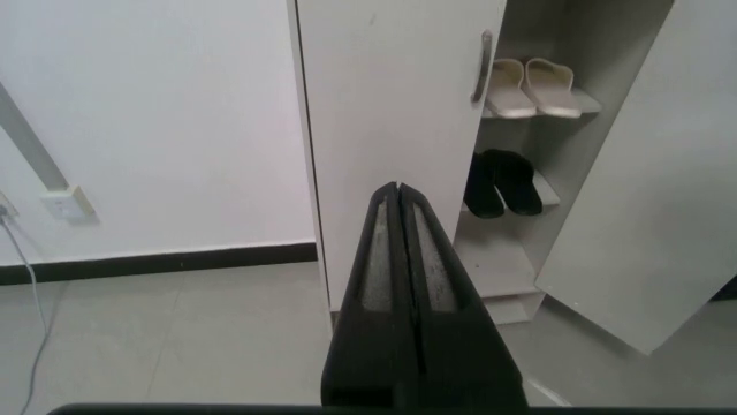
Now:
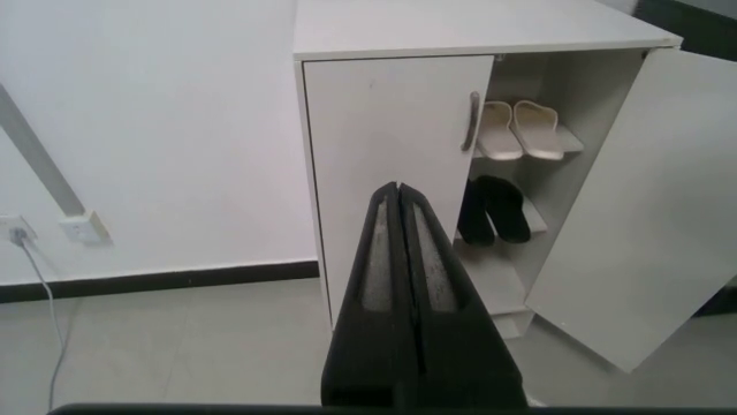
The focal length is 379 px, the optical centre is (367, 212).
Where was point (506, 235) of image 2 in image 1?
[516, 207]
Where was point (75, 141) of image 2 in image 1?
[55, 106]
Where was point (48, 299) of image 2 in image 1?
[31, 282]
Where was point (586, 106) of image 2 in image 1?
[604, 63]
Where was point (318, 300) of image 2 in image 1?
[316, 285]
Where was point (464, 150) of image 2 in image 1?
[474, 102]
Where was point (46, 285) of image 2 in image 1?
[30, 267]
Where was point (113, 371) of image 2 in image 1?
[99, 357]
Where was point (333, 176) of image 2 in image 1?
[331, 130]
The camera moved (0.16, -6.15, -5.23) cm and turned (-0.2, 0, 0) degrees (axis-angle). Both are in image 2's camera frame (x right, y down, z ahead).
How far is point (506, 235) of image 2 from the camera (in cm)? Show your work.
Match in image 1: (516, 207)
Lens distortion: small
Corrected for the turn = (516, 207) rotated by (0.2, 0, 0) degrees = (516, 206)
Shift in y = 206 − 235 = -29 px
Pixels from centre = 206 − 212 = -6 px
Depth = (focal length × move down − pixels from centre × move ahead) ÷ shift = (379 × (-6.15) − (-6) × (-5.23)) ÷ (-29) = (-2330.85 − 31.38) ÷ (-29) = -2362.23 ÷ (-29) = 81.5 cm
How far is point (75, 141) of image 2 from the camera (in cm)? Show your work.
Match in image 1: (55, 106)
Lens distortion: small
Corrected for the turn = (55, 106) rotated by (0.2, 0, 0) degrees = (55, 105)
Shift in y = 105 − 141 = -36 px
Pixels from centre = 105 − 212 = -107 px
Depth = (focal length × move down − pixels from centre × move ahead) ÷ shift = (379 × (-6.15) − (-107) × (-5.23)) ÷ (-36) = (-2330.85 − 559.61) ÷ (-36) = -2890.46 ÷ (-36) = 80.3 cm
